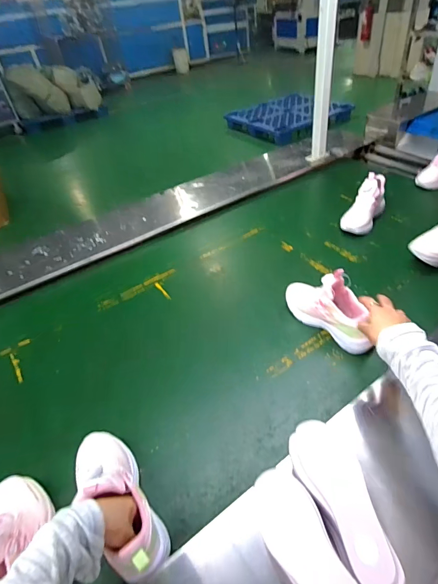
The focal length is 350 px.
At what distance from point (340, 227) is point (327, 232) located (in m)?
0.042

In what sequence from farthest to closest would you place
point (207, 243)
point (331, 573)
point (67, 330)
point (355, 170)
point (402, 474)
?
1. point (355, 170)
2. point (207, 243)
3. point (67, 330)
4. point (402, 474)
5. point (331, 573)

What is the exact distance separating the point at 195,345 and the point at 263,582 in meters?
0.461

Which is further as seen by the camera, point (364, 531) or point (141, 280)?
point (141, 280)

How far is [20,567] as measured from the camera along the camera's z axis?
37.8 centimetres

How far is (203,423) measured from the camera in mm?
657

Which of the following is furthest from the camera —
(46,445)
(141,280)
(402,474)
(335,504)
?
(141,280)

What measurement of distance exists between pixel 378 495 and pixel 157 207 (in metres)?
1.061

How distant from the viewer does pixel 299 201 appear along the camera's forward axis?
1221 mm

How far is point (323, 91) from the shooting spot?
1.237 metres

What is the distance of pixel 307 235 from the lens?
106.6cm

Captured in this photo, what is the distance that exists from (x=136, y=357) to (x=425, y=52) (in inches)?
81.99

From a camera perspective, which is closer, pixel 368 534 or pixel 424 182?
pixel 368 534

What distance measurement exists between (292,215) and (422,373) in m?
0.804

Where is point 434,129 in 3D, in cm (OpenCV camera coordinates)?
(88.6, -66.7, 138.4)

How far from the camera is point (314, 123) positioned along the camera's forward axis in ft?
4.302

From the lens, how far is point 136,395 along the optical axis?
0.737 m

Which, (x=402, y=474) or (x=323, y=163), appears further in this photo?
(x=323, y=163)

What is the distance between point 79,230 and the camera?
3.856ft

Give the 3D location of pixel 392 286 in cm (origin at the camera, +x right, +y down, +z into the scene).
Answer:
(44.1, -1.6, 86.2)

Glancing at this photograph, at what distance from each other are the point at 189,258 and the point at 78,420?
0.506 meters

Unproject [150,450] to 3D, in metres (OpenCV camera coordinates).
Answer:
(-0.121, 0.281, 0.629)

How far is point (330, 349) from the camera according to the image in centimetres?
73.2
